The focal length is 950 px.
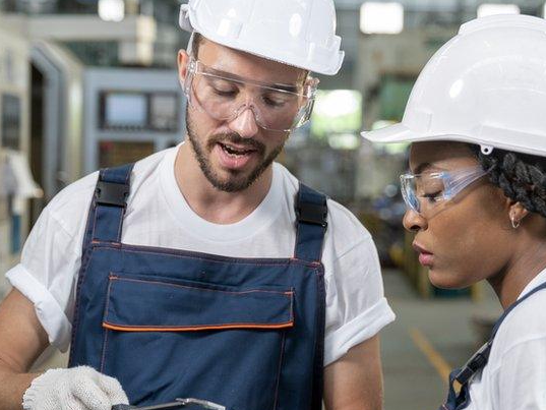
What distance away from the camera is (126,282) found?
5.65 feet

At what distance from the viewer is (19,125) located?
4233 mm

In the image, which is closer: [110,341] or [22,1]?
[110,341]

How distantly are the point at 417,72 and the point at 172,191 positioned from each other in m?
11.1

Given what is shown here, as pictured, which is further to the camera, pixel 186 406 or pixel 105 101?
pixel 105 101

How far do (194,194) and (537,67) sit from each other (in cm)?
78

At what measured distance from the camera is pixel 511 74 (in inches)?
50.8

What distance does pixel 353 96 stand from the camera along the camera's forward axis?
1927 cm

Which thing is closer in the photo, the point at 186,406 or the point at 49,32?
the point at 186,406

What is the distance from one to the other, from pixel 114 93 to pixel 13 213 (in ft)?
10.6

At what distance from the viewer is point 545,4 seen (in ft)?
75.1

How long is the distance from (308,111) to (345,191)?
1374 cm

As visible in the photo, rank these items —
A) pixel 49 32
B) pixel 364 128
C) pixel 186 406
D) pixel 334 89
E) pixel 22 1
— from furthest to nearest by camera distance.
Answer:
pixel 334 89, pixel 364 128, pixel 22 1, pixel 49 32, pixel 186 406

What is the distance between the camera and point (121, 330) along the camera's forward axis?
170cm

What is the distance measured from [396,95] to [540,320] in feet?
37.1

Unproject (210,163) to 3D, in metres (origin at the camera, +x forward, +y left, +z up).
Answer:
(1.78, 0.12, 0.08)

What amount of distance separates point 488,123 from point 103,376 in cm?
73

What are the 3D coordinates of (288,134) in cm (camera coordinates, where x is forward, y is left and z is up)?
(184, -3, 14)

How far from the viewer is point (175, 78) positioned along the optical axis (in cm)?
726

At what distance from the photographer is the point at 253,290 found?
1.74 metres

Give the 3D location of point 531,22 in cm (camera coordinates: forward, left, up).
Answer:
(134, -37, 26)

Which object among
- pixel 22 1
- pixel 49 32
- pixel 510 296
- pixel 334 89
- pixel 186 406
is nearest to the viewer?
pixel 510 296

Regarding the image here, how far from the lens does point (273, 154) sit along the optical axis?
1.80m
